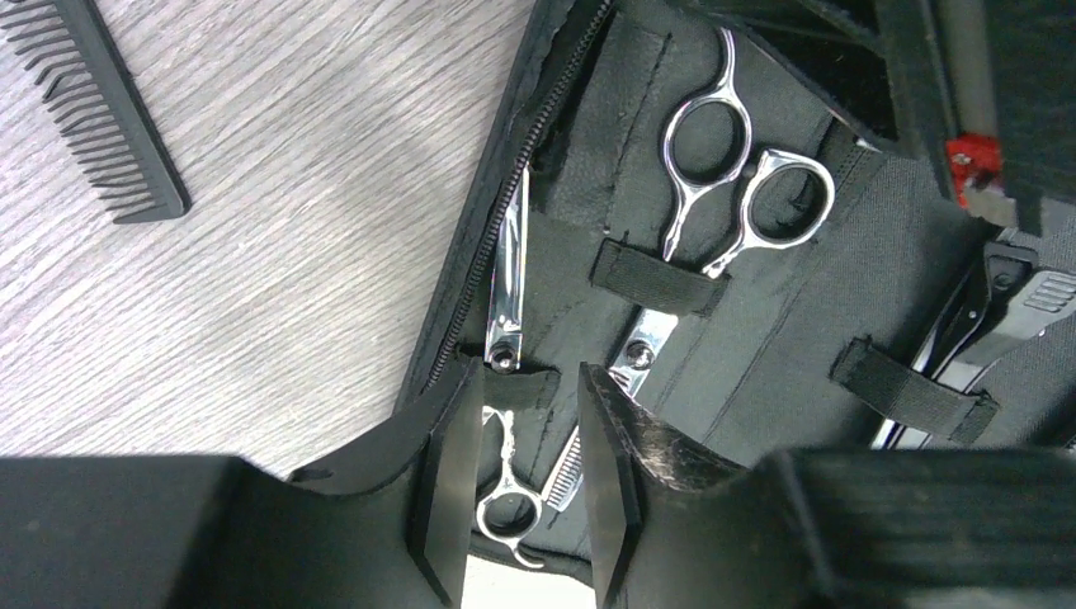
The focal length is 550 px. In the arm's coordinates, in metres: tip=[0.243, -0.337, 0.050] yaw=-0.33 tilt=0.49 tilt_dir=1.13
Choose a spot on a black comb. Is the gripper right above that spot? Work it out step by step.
Black comb: at (57, 32)
Where the gripper would land: (522, 330)
Offset right in the image ≈ -0.119 m
Offset up in the image ≈ 0.085 m
Image right, in the arm's axes = (cos(yaw), sin(yaw)) = (cos(-0.33), sin(-0.33)) = (0.946, -0.324)
Image up, in the arm's axes = (-sin(yaw), cos(yaw)) = (0.324, 0.946)
Move = offset right × image right + offset up × image up = -0.119 × (0.946, -0.324) + 0.085 × (0.324, 0.946) = (-0.085, 0.119) m
Goal = tip + move = (0.243, -0.337) + (-0.085, 0.119) = (0.158, -0.218) m
Distance to move = √((-0.085)² + 0.119²) = 0.146 m
Lined up (within 0.02 m)? 0.146 ≥ 0.02, so no
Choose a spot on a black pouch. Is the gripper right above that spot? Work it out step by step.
Black pouch: at (614, 62)
Where the gripper would land: (522, 330)
Offset right in the image ≈ 0.025 m
Offset up in the image ≈ 0.078 m
Image right, in the arm's axes = (cos(yaw), sin(yaw)) = (cos(-0.33), sin(-0.33)) = (0.946, -0.324)
Image up, in the arm's axes = (-sin(yaw), cos(yaw)) = (0.324, 0.946)
Move = offset right × image right + offset up × image up = 0.025 × (0.946, -0.324) + 0.078 × (0.324, 0.946) = (0.049, 0.066) m
Goal = tip + move = (0.243, -0.337) + (0.049, 0.066) = (0.292, -0.271) m
Distance to move = √(0.049² + 0.066²) = 0.082 m
Lined up (within 0.02 m)? 0.082 ≥ 0.02, so no
